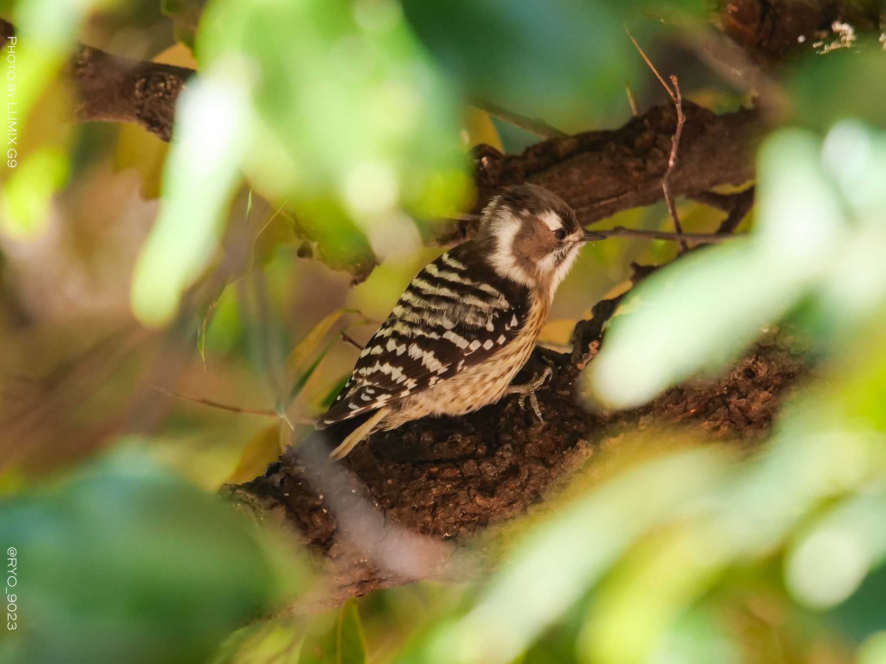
In terms of distance to the camera, which is greater: the blurred green leaf at pixel (728, 281) or the small bird? Answer: The small bird
Is the surface at (876, 408) more than 0.5 m from where the picture was taken? Answer: No
What's the distance to the surface at (821, 274) from the camera position in meters? Answer: 0.270 m
